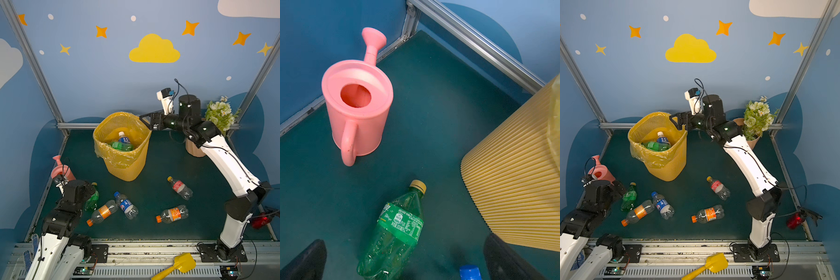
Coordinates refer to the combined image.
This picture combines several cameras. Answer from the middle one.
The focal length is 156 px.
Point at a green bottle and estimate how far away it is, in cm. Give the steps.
Position in the image: (397, 230)
Edges: (377, 223), (417, 241)
Size in the image = √((417 - 377)² + (241 - 223)²) = 44 px
Real size ≈ 6.3 cm
Distance from the camera = focal length × real size / size in the image = 156 × 6.3 / 44 = 22.3 cm
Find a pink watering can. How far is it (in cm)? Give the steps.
Position in the image: (358, 109)
Edges: (326, 101), (393, 92)
Size in the image = √((393 - 326)² + (101 - 92)²) = 68 px
Real size ≈ 8.8 cm
Distance from the camera = focal length × real size / size in the image = 156 × 8.8 / 68 = 20.2 cm
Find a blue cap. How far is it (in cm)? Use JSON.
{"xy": [469, 269], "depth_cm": 23.5}
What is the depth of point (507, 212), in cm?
26.0
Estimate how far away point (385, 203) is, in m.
0.275
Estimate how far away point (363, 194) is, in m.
0.271
